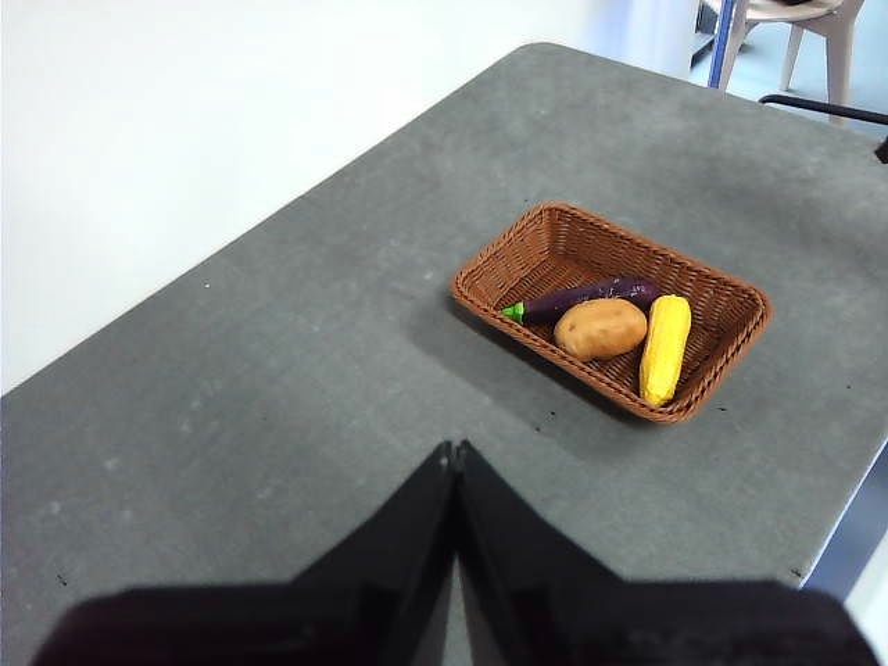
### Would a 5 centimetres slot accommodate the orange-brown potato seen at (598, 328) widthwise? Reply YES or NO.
NO

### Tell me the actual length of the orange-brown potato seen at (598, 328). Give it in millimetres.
My estimate is 96 millimetres.

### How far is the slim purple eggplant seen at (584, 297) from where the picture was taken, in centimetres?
About 68.5 centimetres from the camera.

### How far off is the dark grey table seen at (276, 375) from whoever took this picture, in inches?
The camera is 28.5 inches from the dark grey table seen at (276, 375).

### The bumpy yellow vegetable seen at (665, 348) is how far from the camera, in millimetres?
Roughly 623 millimetres from the viewpoint.

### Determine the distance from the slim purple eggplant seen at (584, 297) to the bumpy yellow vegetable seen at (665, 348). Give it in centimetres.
They're about 10.6 centimetres apart.

